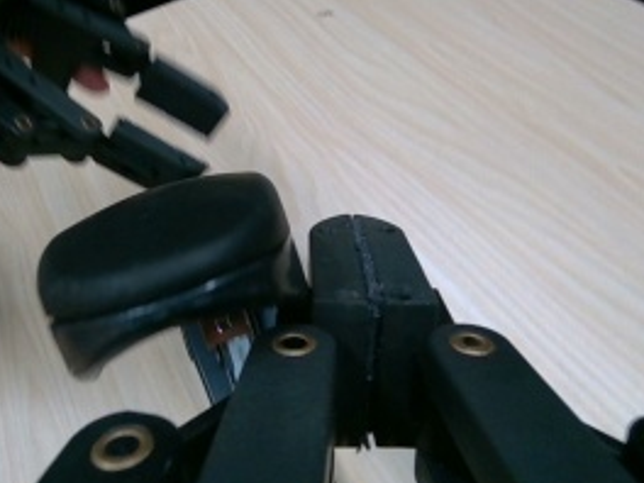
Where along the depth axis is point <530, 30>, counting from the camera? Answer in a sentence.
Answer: Measured from the camera, point <530, 30> is 433 millimetres away.
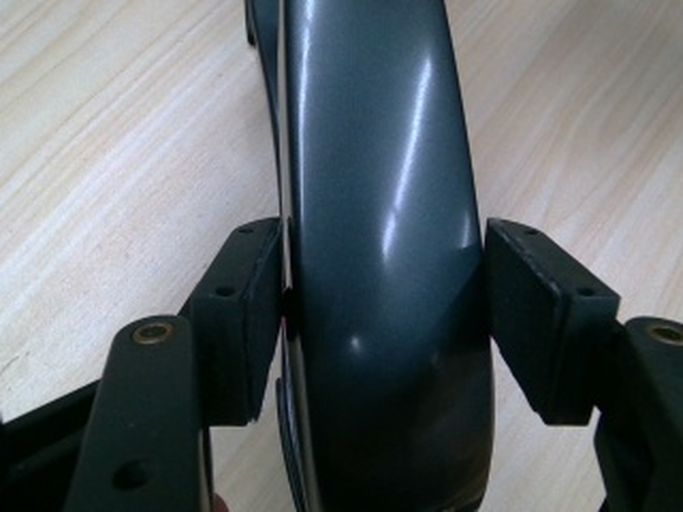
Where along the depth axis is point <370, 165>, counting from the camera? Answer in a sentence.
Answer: Measured from the camera, point <370, 165> is 88 millimetres away.
